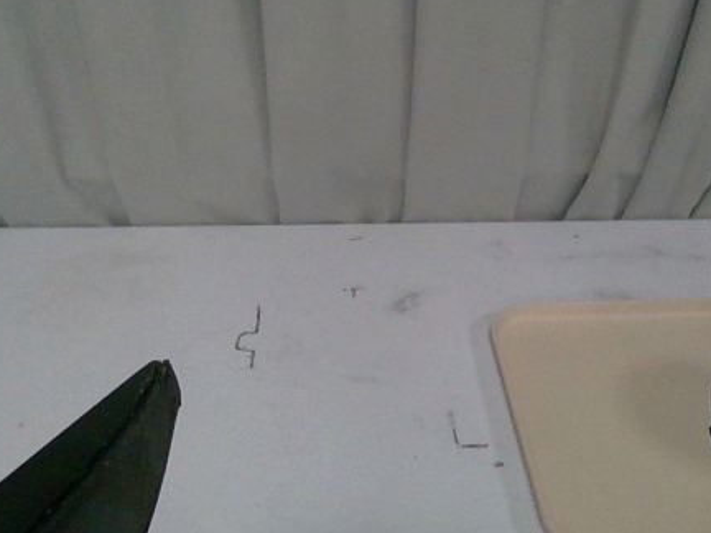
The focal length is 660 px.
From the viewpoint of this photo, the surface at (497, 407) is 436 mm away.
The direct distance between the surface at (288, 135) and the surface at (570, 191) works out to 269 mm.
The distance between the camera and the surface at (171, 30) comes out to 493 mm.
